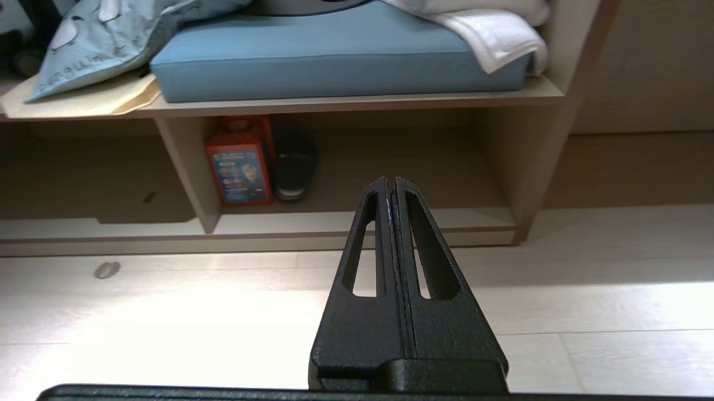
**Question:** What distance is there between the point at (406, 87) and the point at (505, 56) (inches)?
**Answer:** approx. 7.1 in

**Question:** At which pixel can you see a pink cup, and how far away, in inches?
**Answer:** not visible

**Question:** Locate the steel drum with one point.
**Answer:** not in view

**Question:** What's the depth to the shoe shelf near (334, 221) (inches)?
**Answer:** approx. 37.4 in

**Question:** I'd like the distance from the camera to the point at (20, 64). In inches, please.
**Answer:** approx. 31.5 in

